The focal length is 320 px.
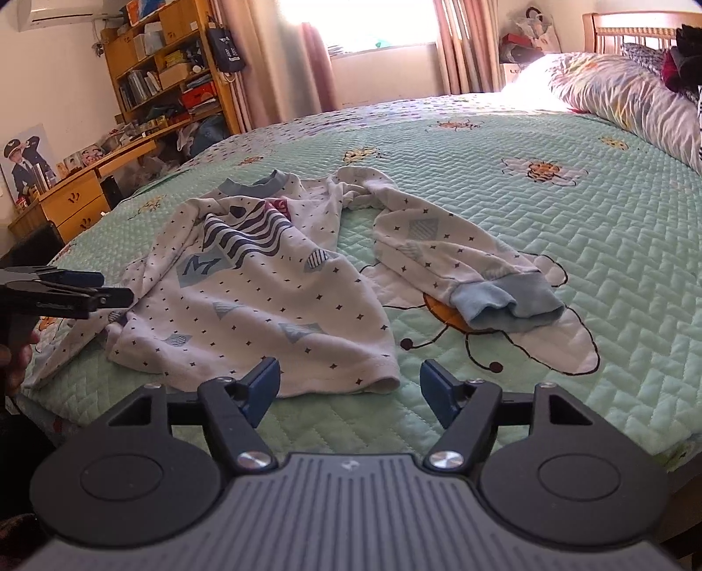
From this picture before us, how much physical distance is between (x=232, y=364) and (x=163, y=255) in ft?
0.792

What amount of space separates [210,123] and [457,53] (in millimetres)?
1931

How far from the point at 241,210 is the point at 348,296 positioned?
0.264 metres

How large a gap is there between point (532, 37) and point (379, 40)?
4.023 ft

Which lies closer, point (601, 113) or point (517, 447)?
point (517, 447)

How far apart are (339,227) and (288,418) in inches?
9.08

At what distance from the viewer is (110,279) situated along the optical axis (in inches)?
16.25

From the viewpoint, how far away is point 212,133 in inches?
83.93

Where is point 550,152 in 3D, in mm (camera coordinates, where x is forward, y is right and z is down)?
(470, 355, -238)

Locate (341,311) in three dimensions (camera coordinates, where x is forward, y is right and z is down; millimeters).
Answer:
(233, -7, 18)

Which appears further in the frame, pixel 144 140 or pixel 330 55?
pixel 330 55

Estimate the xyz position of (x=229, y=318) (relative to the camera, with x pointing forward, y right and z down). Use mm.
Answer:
(253, -99, 26)

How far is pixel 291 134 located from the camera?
1192mm

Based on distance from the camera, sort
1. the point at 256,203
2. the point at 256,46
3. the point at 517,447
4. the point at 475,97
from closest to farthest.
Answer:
the point at 517,447 < the point at 256,203 < the point at 475,97 < the point at 256,46

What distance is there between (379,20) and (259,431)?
9.527ft

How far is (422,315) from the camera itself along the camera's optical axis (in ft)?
0.733

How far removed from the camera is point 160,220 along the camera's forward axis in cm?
60.6

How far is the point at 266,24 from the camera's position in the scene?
6.046ft

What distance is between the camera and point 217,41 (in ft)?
5.717

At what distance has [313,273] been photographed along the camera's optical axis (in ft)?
0.847

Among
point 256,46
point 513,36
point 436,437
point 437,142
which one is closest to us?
point 436,437

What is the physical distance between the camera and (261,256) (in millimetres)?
319

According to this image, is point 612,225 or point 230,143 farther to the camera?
point 230,143
